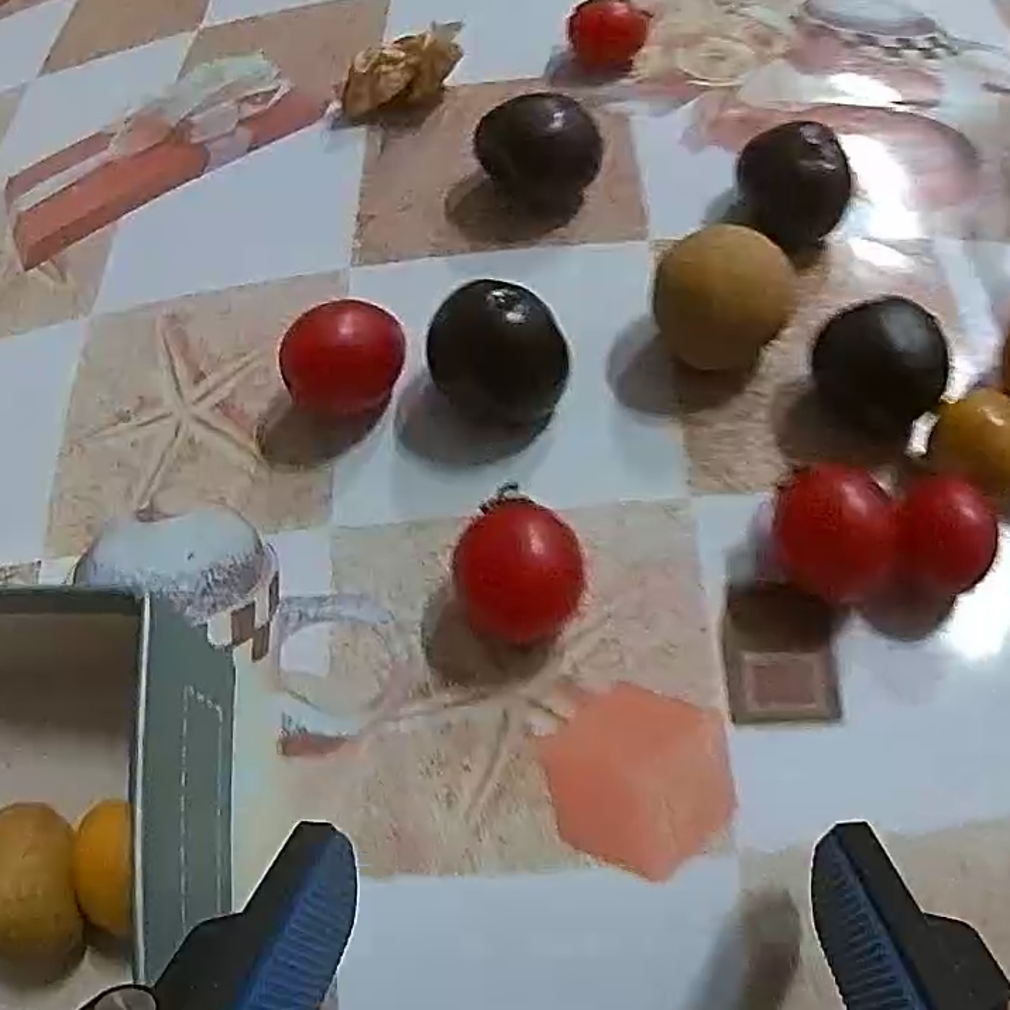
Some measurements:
Sweeping your gaze down the frame from its upper edge, which would you notice first, the red tomato at pixel [515, 567] or the tan round fruit at pixel [13, 866]?
the red tomato
If the red tomato at pixel [515, 567] were pushed toward the right edge of the photo, would it get horizontally farther from the tan round fruit at pixel [13, 866]?
yes
To shift a zoomed-in viewing window from the tan round fruit at pixel [13, 866] over to the red tomato at pixel [515, 567], would the window move left or right?
right
